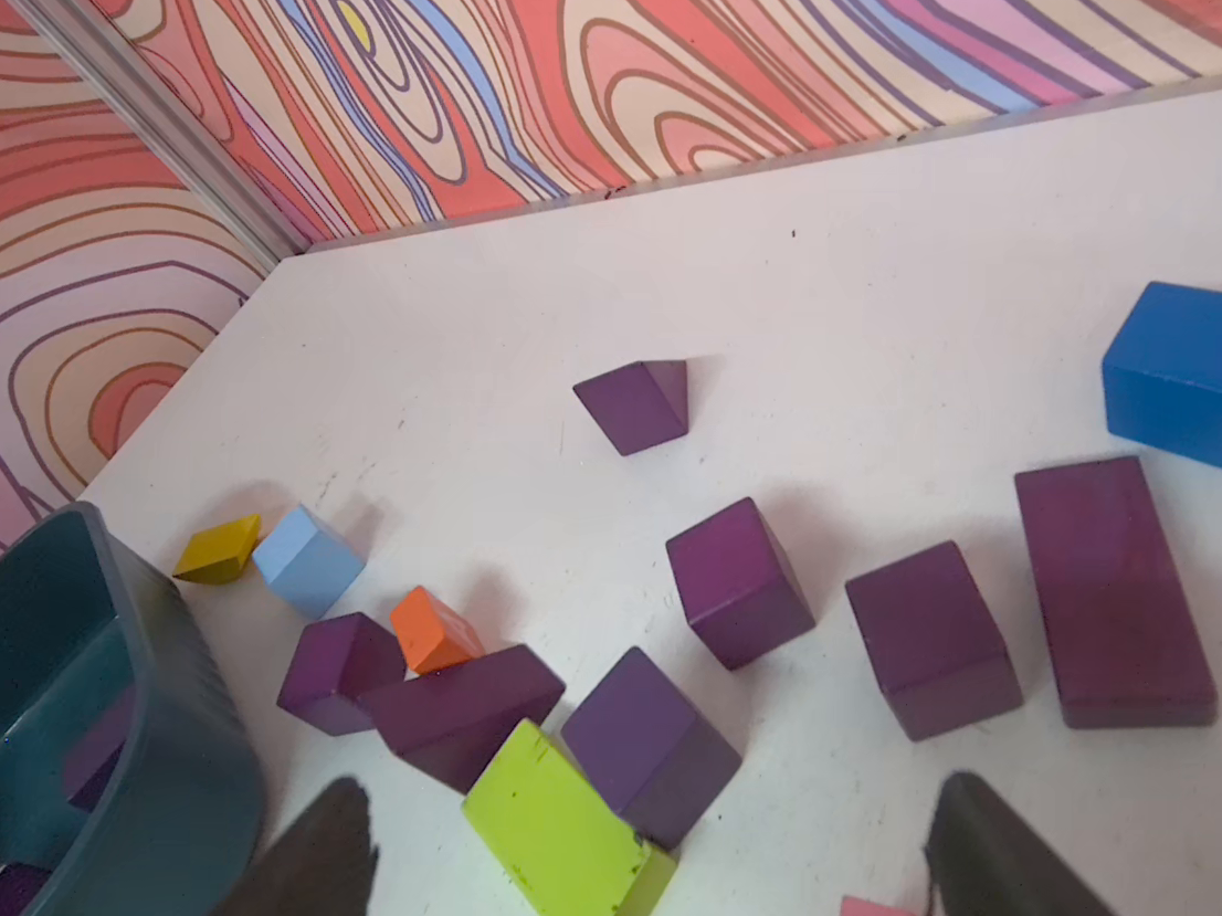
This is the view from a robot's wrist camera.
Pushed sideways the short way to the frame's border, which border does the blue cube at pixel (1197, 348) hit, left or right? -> Right
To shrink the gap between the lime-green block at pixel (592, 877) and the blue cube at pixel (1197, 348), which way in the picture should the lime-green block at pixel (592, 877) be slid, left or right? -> Right
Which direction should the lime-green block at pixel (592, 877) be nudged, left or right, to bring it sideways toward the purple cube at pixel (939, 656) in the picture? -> Right
